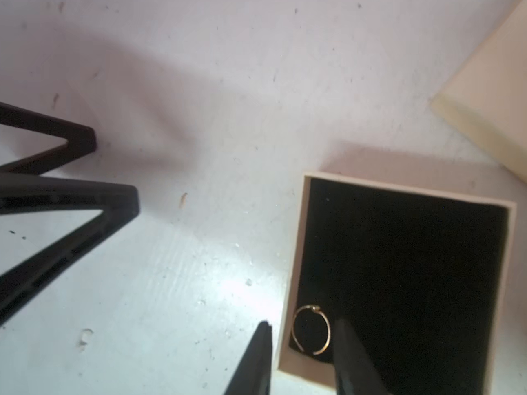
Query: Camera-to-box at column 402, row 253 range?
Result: 12.0 centimetres
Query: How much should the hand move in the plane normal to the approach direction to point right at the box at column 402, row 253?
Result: right 4.3 centimetres / up 0.7 centimetres
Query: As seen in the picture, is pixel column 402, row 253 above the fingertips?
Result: yes
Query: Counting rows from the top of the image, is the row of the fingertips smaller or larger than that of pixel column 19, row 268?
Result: larger
